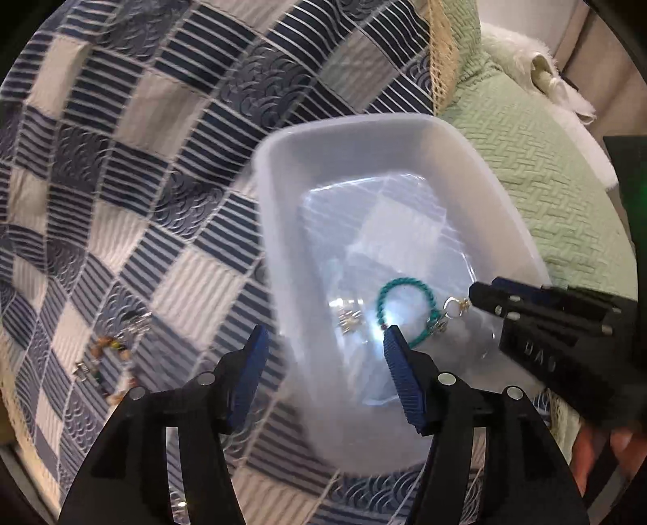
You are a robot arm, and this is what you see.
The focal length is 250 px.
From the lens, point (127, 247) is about nine inches away.
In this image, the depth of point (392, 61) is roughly eight inches.
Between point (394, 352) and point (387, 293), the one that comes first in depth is point (394, 352).
